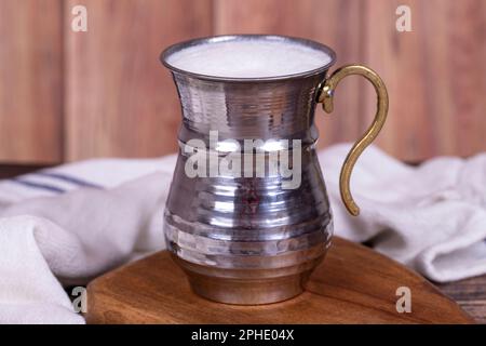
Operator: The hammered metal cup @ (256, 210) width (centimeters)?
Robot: 8.9
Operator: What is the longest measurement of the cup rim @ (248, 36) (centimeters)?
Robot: 8.8
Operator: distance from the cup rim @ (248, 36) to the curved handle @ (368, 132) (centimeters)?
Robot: 8.4
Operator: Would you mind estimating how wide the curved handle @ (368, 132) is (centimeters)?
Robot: 3.0
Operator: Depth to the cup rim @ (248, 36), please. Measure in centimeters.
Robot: 85.4
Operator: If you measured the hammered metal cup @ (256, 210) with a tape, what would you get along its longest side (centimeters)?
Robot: 13.4
